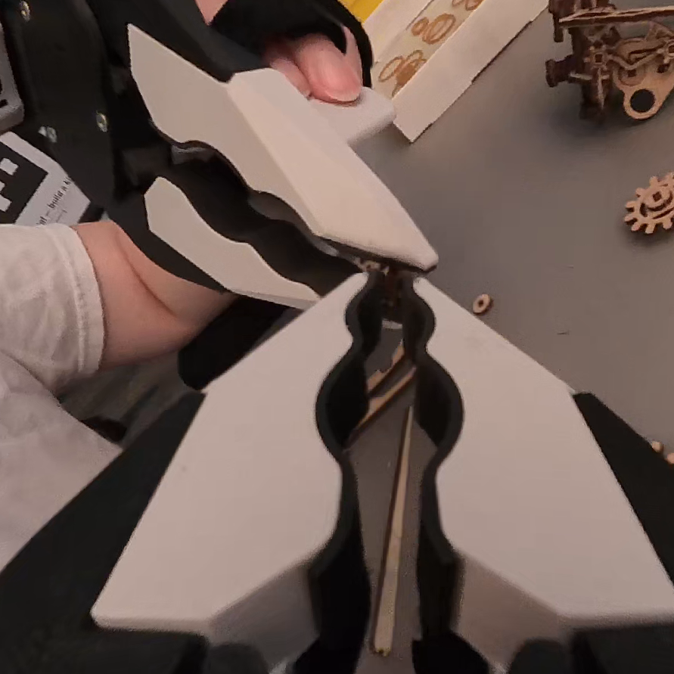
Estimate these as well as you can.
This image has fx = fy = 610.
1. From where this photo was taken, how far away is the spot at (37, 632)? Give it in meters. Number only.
0.067
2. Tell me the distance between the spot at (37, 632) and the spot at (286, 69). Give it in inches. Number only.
6.1
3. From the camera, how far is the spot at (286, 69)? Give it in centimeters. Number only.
17.6
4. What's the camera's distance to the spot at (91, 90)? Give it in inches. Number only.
7.4
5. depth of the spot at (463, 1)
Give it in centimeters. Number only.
48.4
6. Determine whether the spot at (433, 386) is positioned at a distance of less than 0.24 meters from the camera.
yes
